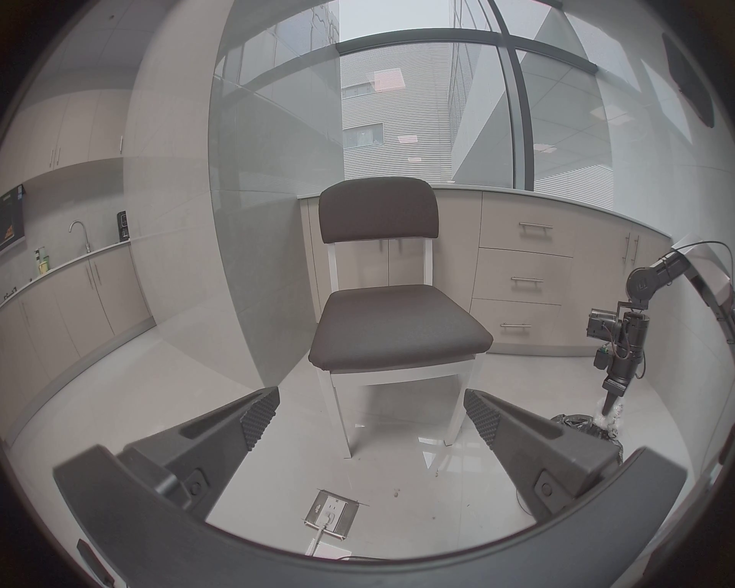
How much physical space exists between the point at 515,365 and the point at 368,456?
0.822 meters

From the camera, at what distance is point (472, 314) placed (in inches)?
33.22

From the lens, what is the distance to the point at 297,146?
749mm

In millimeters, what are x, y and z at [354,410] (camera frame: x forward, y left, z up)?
(699, 54, -449)

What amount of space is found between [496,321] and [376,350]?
2.441ft

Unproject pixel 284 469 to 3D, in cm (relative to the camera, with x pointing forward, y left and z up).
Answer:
(46.2, 26.2, -54.7)

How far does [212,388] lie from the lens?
0.753 meters

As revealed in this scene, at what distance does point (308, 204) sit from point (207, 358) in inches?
36.67

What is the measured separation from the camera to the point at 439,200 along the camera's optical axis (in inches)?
27.84

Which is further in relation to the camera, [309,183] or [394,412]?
[309,183]

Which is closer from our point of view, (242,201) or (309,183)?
(242,201)

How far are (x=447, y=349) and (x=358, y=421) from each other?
50.5 centimetres

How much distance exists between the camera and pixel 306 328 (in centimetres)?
101.3

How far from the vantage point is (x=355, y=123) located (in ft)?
4.138

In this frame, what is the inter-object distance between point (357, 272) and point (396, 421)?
65.1 cm

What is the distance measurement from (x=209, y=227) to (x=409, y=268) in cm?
76.1

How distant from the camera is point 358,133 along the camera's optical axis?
1.289 m

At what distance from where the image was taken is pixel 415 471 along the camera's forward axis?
46.2 cm

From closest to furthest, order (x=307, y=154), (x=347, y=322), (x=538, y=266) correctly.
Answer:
(x=347, y=322) < (x=538, y=266) < (x=307, y=154)

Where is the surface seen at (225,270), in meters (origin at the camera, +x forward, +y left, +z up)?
(0.536, 0.446, 0.073)

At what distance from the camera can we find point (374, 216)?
59.8 cm

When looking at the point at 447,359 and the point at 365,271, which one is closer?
the point at 447,359

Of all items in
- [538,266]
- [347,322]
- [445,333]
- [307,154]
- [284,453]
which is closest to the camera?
[445,333]
